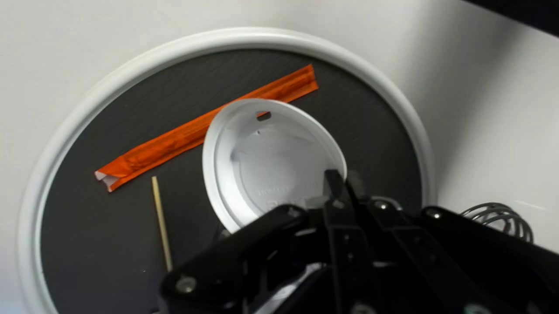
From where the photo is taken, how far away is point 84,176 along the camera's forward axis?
0.954 feet

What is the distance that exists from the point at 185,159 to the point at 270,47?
0.443 ft

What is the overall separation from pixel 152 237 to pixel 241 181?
0.187 meters

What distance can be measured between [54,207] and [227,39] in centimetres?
22.0

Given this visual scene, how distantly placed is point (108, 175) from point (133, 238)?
0.230ft

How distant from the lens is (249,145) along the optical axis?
185 mm

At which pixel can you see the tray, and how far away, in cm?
[253,38], 30.2 cm

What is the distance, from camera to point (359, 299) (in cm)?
7.2

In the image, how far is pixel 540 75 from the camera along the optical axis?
0.409 metres

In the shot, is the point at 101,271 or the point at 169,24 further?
the point at 101,271

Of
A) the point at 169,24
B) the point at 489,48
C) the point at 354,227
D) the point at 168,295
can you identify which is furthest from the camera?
the point at 489,48

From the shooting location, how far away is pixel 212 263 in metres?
0.093

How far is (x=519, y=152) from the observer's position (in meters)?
0.447

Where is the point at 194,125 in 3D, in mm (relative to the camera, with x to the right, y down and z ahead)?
(-83, -31, 301)

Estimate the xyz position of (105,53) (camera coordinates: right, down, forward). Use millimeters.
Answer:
(-154, -92, 281)

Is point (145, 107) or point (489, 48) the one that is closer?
point (145, 107)

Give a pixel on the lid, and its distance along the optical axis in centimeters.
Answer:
(275, 152), 18.0 centimeters

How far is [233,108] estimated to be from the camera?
178 millimetres

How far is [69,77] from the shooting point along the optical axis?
27.9 centimetres
